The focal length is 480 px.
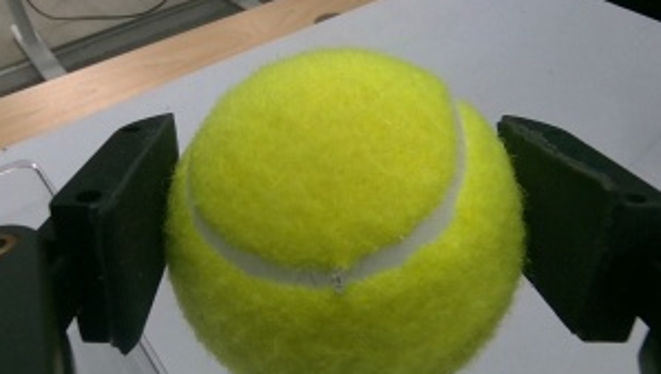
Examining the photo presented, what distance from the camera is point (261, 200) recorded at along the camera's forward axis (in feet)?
0.258

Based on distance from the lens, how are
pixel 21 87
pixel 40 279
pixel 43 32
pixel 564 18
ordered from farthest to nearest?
pixel 43 32
pixel 21 87
pixel 564 18
pixel 40 279

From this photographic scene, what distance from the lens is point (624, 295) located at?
83 millimetres

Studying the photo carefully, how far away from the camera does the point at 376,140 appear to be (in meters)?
0.080

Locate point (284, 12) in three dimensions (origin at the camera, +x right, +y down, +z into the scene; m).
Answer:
(-0.053, -0.198, 0.542)

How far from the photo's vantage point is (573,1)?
558 mm

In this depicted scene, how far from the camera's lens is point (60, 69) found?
1.485 metres

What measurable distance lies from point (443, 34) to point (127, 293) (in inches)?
18.36

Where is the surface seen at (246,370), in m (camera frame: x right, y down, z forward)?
(-0.015, 0.033, 0.084)

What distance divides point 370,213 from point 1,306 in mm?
53

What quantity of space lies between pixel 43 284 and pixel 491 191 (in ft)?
0.241

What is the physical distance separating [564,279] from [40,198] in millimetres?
320

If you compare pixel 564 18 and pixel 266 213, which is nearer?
pixel 266 213

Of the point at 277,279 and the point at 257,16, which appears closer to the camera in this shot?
the point at 277,279

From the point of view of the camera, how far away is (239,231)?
79mm

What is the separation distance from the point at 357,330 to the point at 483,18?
19.98 inches

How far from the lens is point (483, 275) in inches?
3.22

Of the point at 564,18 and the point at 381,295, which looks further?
the point at 564,18

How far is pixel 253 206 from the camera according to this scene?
7.9cm

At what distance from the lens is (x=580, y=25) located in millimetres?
518

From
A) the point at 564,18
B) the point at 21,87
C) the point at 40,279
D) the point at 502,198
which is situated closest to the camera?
the point at 40,279

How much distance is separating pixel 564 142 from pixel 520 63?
401mm

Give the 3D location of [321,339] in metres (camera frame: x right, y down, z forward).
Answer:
(-0.001, 0.024, 0.076)
